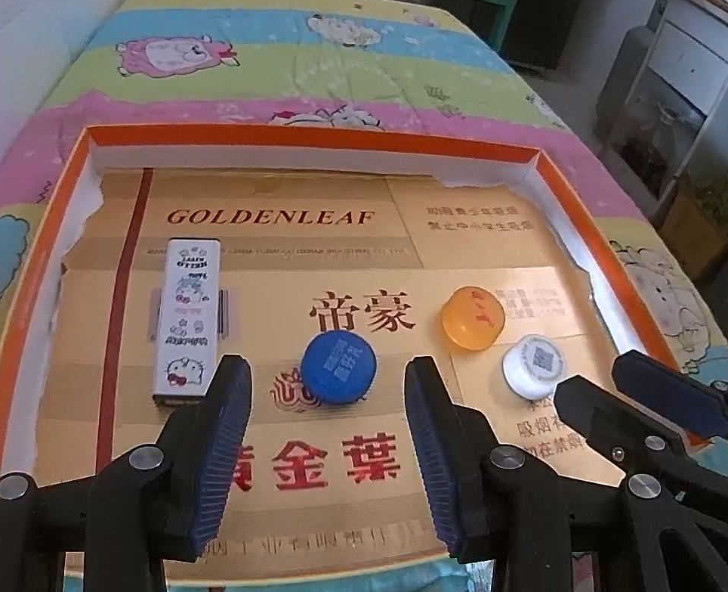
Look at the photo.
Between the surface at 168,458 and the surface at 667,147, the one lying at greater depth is the surface at 667,147.
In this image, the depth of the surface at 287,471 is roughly 17 cm.
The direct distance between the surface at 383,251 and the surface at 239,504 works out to 15 cm.
